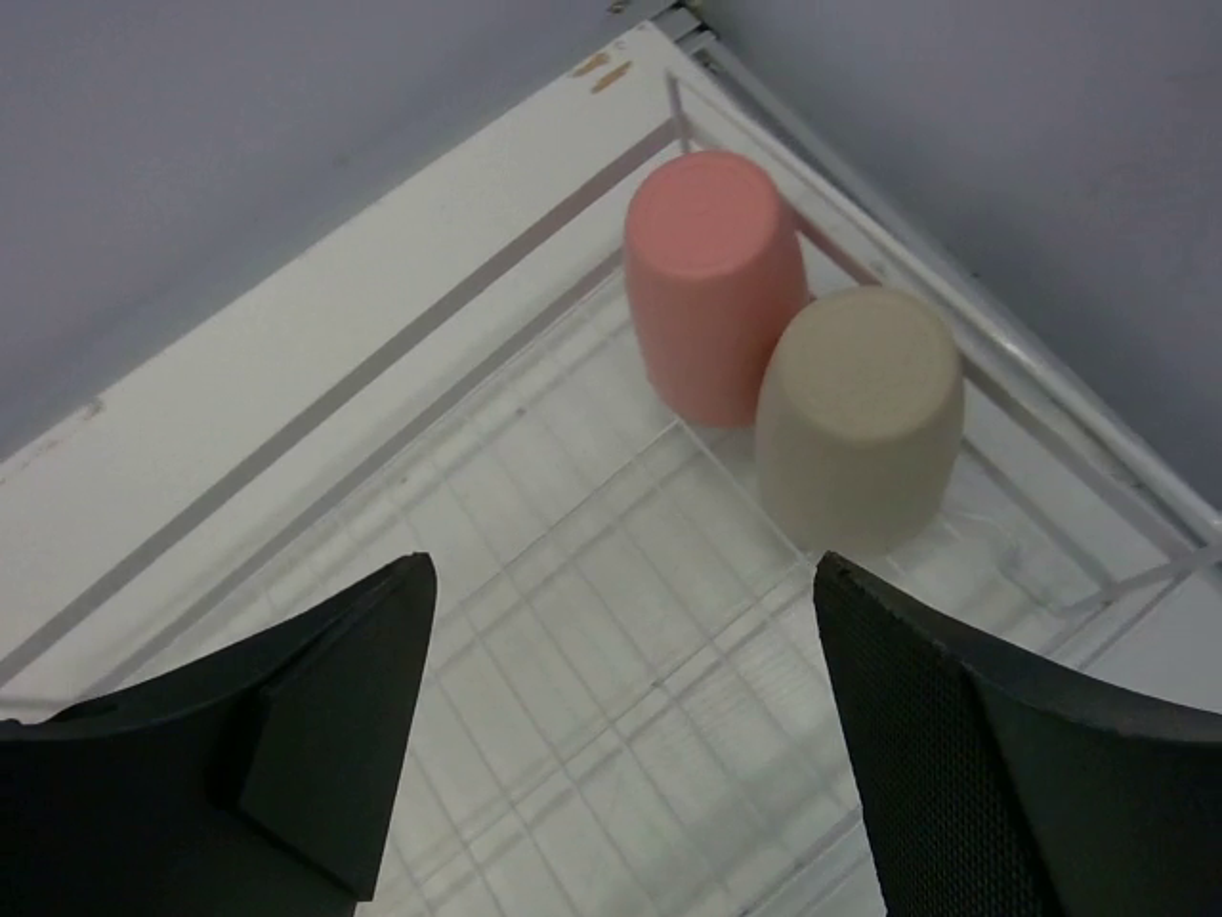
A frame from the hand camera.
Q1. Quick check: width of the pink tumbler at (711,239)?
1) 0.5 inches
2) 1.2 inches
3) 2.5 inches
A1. 3

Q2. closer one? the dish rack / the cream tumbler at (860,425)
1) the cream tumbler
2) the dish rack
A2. 1

